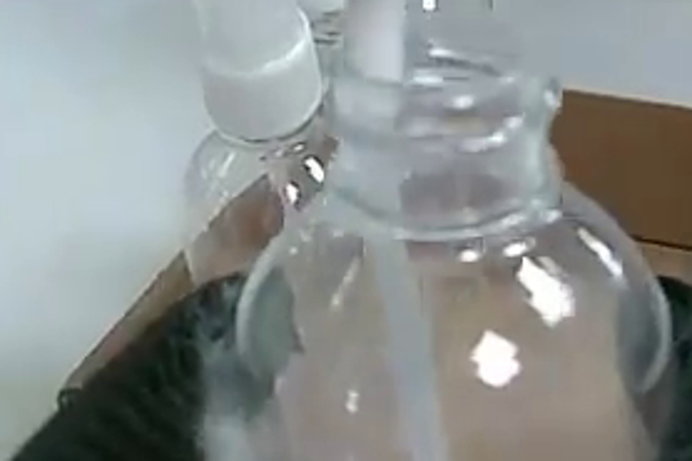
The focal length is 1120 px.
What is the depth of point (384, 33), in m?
0.095
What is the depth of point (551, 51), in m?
0.487
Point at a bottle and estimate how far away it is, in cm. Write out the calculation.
Pixel: (538, 315)
Opposite edges: (254, 386), (647, 392)
Span in the image = √((647 - 254)² + (392 - 386)²) = 393 px
Real span ≈ 3.6 cm
Depth = focal length · real span / span in the image = 1120 · 3.6 / 393 = 10.3 cm
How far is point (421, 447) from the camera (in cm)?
9.9
